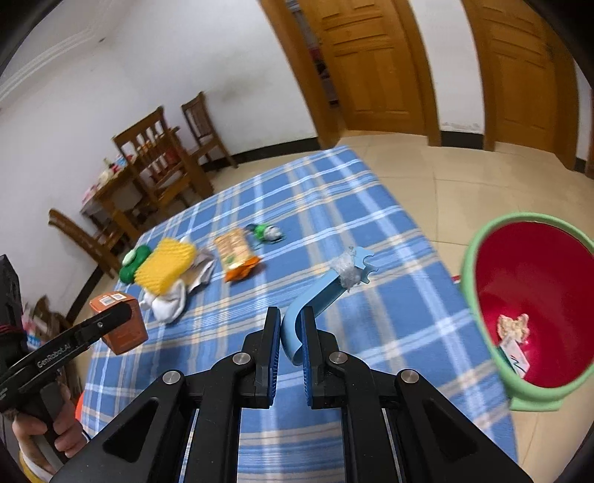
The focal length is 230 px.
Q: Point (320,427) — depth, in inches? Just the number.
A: 5.1
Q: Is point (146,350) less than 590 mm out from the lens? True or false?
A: true
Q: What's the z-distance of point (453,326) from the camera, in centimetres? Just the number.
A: 13.9
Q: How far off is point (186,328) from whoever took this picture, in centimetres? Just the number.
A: 24.3
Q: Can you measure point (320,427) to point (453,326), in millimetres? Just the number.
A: 125
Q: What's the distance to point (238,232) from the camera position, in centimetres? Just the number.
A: 30.1
